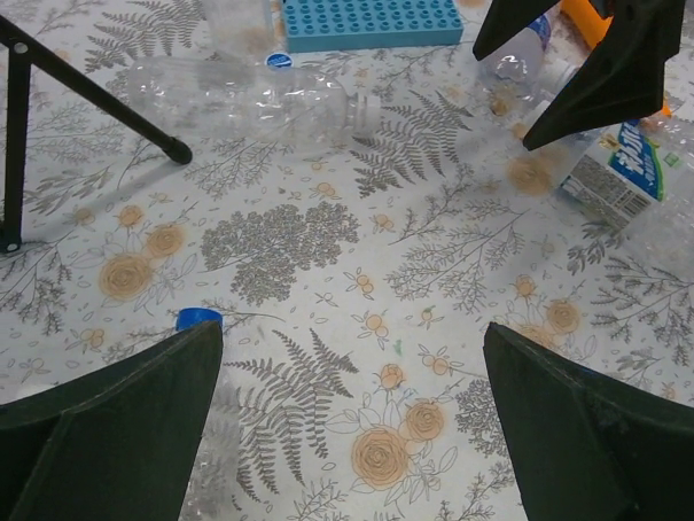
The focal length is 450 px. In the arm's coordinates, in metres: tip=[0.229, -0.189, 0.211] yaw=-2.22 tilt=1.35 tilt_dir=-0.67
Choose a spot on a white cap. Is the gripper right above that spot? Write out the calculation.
White cap: at (368, 115)
Where the gripper would land: (328, 427)
Gap right in the image ≈ 0.023 m
Gap up in the image ≈ 0.251 m
Image right, in the arm's axes = (cos(yaw), sin(yaw)) = (cos(-2.22), sin(-2.22)) = (-0.605, -0.797)
Image up, in the arm's axes = (-sin(yaw), cos(yaw)) = (0.797, -0.605)
Move = gap right * image right + gap up * image up = 0.023 * (-0.605, -0.797) + 0.251 * (0.797, -0.605) = (0.186, -0.170) m
Target = tip + move = (0.229, -0.189) + (0.186, -0.170) = (0.415, -0.359) m
Length of the move = sqrt(0.186^2 + (-0.170)^2) = 0.252 m
Lined up (within 0.02 m)? 0.252 >= 0.02, so no
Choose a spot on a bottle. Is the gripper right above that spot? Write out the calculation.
Bottle: at (289, 106)
Where the gripper would land: (328, 427)
Gap right in the image ≈ -0.050 m
Gap up in the image ≈ 0.297 m
Image right, in the arm's axes = (cos(yaw), sin(yaw)) = (cos(-2.22), sin(-2.22)) = (-0.605, -0.797)
Image up, in the arm's axes = (-sin(yaw), cos(yaw)) = (0.797, -0.605)
Move = gap right * image right + gap up * image up = -0.050 * (-0.605, -0.797) + 0.297 * (0.797, -0.605) = (0.267, -0.140) m
Target = tip + move = (0.229, -0.189) + (0.267, -0.140) = (0.496, -0.329) m
Length of the move = sqrt(0.267^2 + (-0.140)^2) = 0.301 m
Lined up (within 0.02 m)? 0.301 >= 0.02, so no
